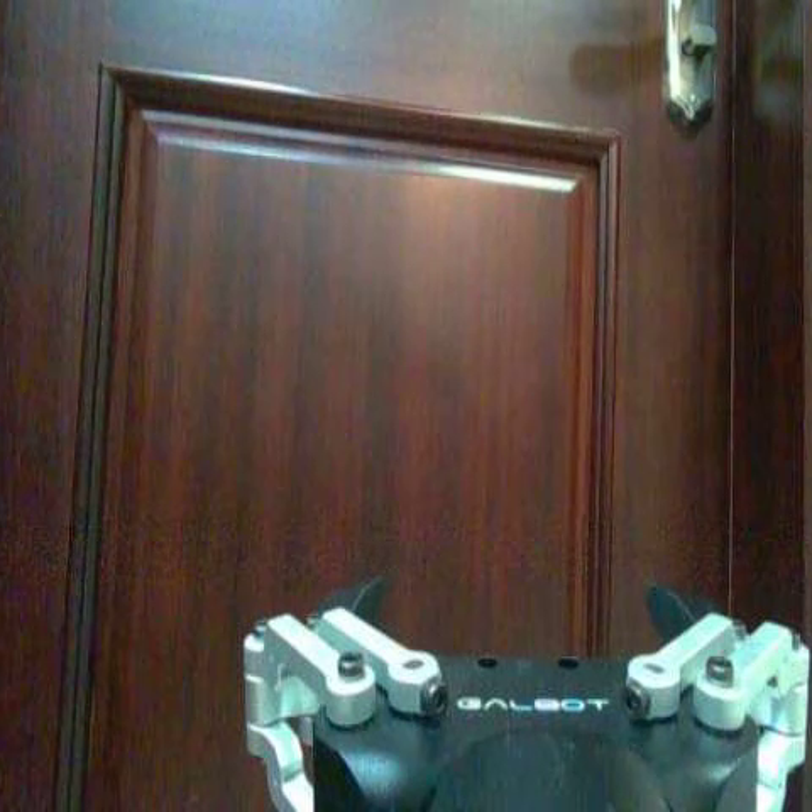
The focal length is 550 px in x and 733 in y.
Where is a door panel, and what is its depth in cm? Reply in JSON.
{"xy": [347, 389], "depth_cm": 48.2}
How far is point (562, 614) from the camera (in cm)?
50.1
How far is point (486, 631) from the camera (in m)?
0.489
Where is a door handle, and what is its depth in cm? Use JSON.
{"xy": [687, 61], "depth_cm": 52.9}
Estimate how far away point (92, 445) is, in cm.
44.7
